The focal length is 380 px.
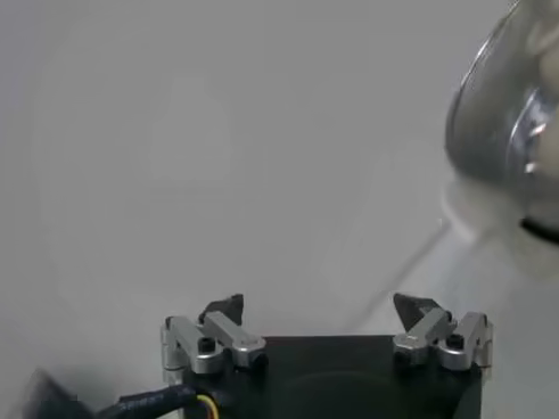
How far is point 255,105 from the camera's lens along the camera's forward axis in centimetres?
57.2

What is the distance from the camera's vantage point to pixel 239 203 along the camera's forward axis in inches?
24.79

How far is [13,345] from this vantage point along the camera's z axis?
0.763 meters

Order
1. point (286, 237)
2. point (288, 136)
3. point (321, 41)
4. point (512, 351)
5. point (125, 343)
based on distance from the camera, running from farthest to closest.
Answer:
point (125, 343) > point (286, 237) > point (288, 136) > point (321, 41) > point (512, 351)

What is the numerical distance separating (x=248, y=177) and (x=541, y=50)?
0.418 m

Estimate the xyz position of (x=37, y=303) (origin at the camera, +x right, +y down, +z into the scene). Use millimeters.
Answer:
(-457, 177, 724)

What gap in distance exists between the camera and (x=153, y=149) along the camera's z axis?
1.989ft

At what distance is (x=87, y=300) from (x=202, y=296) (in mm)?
219

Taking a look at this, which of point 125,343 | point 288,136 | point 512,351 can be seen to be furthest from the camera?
point 125,343

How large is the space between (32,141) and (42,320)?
352 mm

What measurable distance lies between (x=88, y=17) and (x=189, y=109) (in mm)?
179

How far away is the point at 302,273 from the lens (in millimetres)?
669

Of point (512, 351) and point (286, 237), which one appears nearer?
point (512, 351)

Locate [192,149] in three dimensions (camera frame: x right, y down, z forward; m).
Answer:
(-0.136, -0.095, 0.603)

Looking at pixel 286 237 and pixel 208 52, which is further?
pixel 286 237

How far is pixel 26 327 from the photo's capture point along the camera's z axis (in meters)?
0.746

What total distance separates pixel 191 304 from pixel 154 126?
327 millimetres

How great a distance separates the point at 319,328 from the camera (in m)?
0.706

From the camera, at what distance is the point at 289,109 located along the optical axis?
1.876 ft

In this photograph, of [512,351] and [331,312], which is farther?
[331,312]

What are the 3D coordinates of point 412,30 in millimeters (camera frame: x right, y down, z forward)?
(190, -255, 522)

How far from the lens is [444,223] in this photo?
2.025 feet

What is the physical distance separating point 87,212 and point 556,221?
658mm
